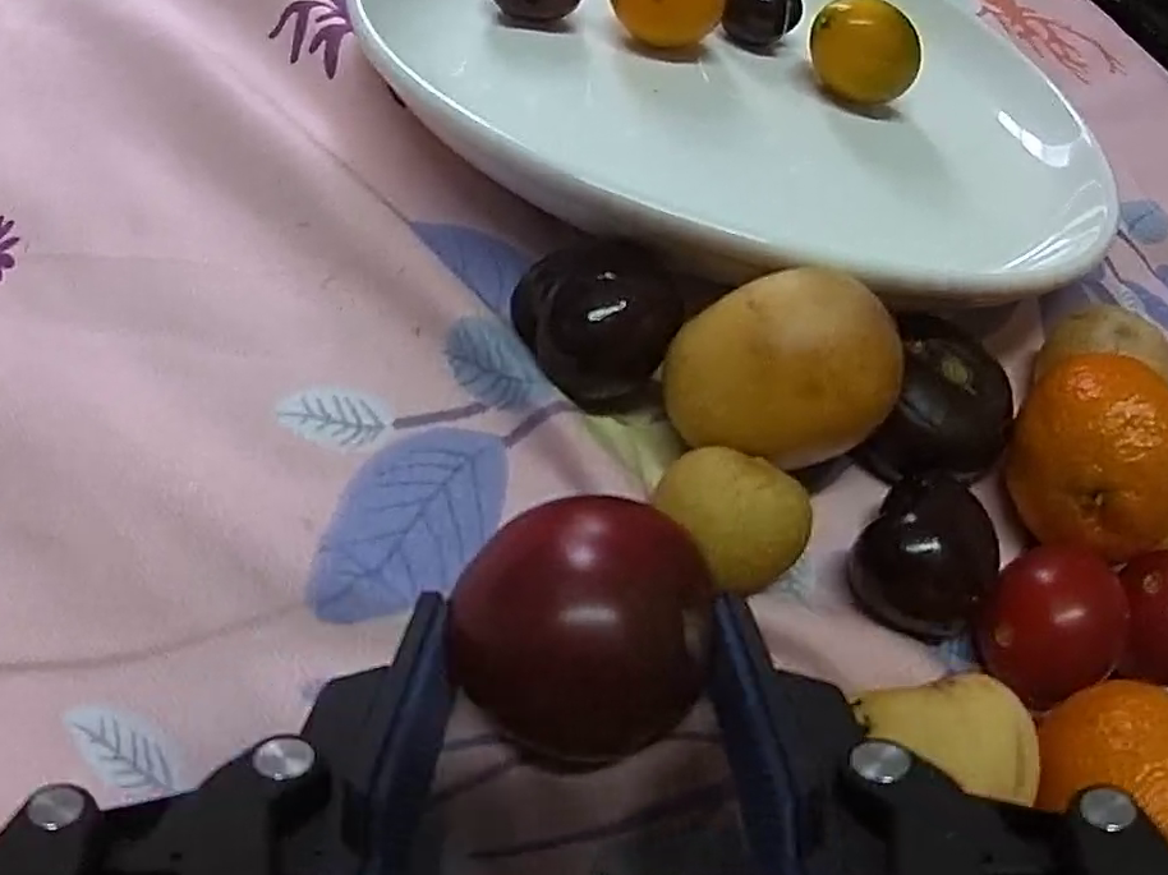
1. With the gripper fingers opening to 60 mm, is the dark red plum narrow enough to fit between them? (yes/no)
Yes.
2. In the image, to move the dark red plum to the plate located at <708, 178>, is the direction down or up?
up
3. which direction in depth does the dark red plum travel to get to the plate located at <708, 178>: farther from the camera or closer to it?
farther
